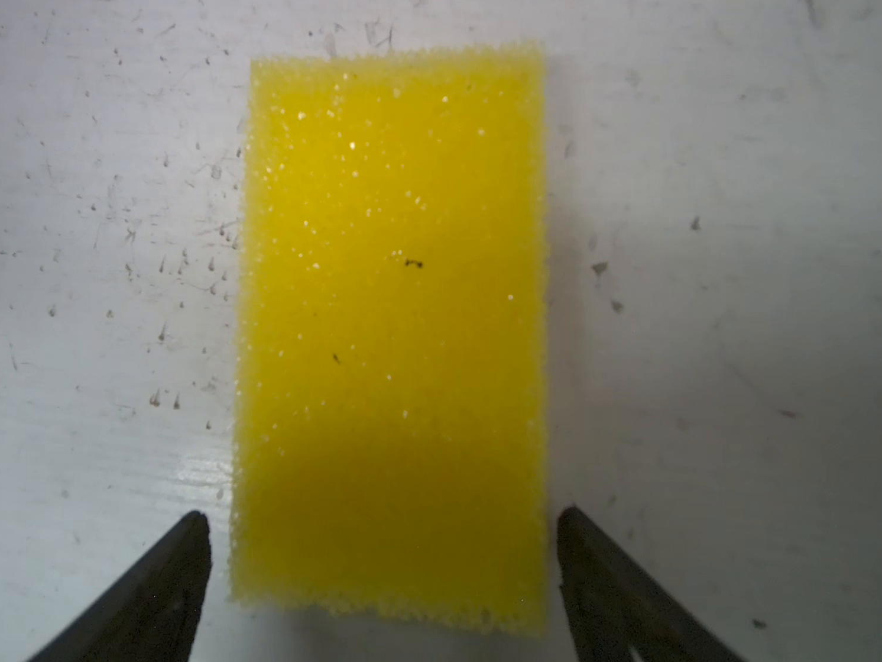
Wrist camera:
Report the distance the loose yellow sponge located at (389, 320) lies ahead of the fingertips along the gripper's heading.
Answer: 0.6 in
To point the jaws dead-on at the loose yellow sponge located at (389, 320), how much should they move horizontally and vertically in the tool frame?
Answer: right by 0.1 in, up by 1.7 in
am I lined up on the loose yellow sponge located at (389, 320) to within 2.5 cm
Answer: no
